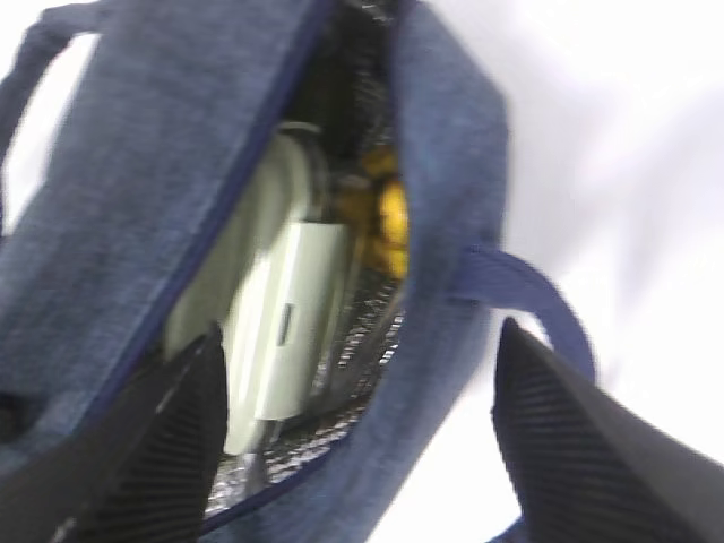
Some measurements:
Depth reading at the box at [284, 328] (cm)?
22.6 cm
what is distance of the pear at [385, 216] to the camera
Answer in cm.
26.4 cm
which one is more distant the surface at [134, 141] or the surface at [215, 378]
the surface at [134, 141]
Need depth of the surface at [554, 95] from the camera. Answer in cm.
30.5 cm
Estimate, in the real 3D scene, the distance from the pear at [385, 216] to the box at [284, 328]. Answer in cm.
7.5 cm
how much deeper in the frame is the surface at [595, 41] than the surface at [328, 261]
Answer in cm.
7.0 cm
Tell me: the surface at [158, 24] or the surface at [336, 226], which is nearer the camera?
the surface at [158, 24]
